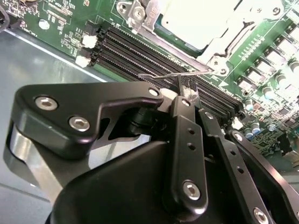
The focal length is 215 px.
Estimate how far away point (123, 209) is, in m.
0.061
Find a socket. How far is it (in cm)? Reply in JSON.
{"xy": [238, 29], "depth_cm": 15.5}
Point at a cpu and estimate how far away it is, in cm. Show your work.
Location: (198, 20)
Edges: (161, 24), (226, 24)
Apparent span = 226 - 161 = 65 px
Real span: about 4.6 cm
Distance = focal length * real span / apparent span = 215 * 4.6 / 65 = 15.2 cm
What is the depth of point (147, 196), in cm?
6.8
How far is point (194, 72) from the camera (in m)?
0.188
